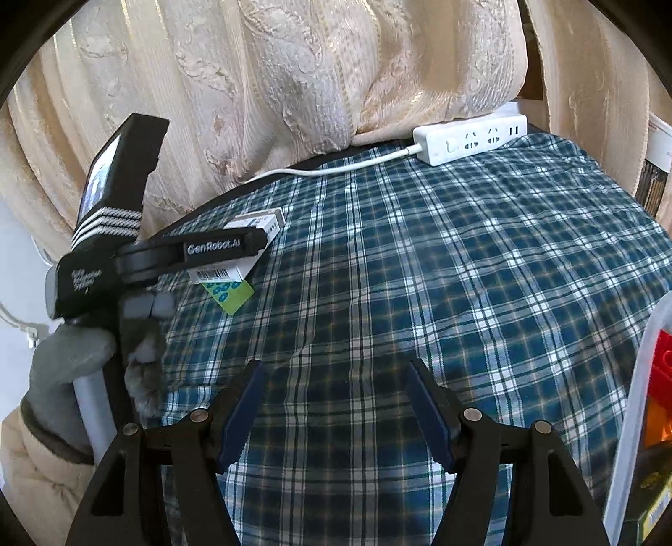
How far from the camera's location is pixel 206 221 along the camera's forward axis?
1.194 ft

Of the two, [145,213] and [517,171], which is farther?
[145,213]

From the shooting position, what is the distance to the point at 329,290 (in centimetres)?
18.7

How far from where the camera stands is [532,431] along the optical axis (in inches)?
2.19

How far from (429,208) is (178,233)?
1.329 ft

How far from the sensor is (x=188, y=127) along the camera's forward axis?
0.29 m

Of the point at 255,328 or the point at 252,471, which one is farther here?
the point at 255,328

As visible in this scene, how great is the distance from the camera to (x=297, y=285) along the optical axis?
0.659 ft

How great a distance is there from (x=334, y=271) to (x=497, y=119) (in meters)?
0.29

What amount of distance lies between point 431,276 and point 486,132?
23.6 centimetres

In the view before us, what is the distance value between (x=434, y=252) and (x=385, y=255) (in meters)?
0.04

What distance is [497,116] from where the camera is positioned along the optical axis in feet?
0.74

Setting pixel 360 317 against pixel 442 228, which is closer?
pixel 360 317

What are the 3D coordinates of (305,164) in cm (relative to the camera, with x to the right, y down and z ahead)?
(-5.0, -19.9, 35.8)

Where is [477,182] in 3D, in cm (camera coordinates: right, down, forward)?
(14.1, -11.5, 21.7)

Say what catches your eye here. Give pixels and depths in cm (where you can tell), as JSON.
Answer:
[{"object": "white-walled container", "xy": [639, 399]}, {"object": "card", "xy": [229, 294], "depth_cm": 19.8}, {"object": "cream patterned curtain", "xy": [294, 84], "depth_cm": 22.0}, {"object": "box", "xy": [219, 274], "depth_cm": 19.8}, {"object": "white power strip", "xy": [471, 143], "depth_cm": 24.3}]

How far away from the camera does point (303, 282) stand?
20.1cm

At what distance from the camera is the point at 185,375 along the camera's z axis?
0.586 feet
